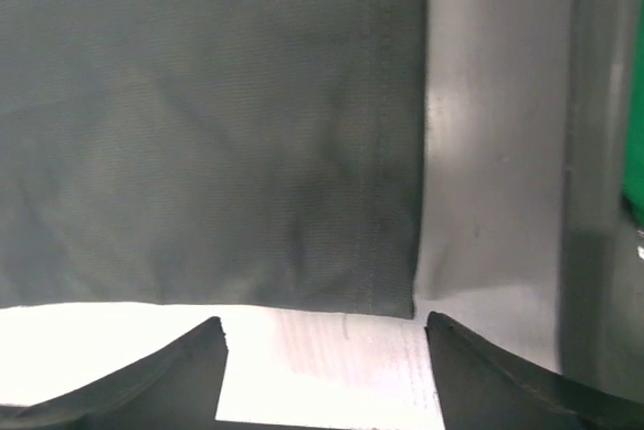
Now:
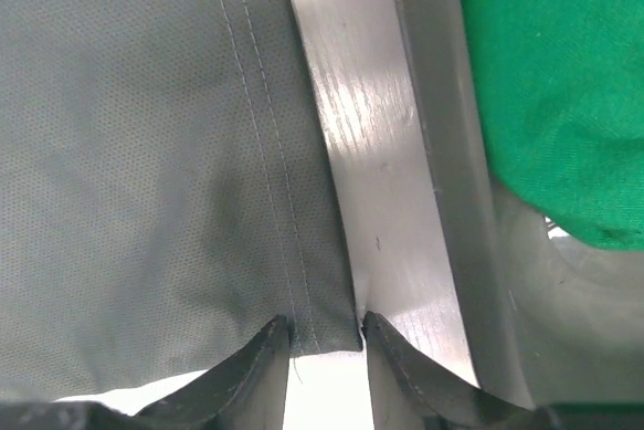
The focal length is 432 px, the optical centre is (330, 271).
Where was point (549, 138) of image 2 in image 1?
out of view
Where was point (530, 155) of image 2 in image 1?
out of view
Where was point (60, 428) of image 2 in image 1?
on the gripper
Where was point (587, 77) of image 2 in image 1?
out of view
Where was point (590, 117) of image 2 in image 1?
out of view
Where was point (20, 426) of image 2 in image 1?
on the gripper
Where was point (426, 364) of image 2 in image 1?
on the gripper
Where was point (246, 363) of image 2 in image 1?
on the gripper
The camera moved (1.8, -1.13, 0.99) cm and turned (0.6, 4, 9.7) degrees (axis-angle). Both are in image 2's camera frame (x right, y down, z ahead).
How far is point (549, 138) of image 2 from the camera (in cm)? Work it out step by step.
Match in image 1: out of view, so can't triangulate
Depth by eye ≈ 9.2 cm
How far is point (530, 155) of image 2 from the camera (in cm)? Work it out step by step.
Match in image 1: out of view, so can't triangulate
Depth by eye ≈ 9.4 cm
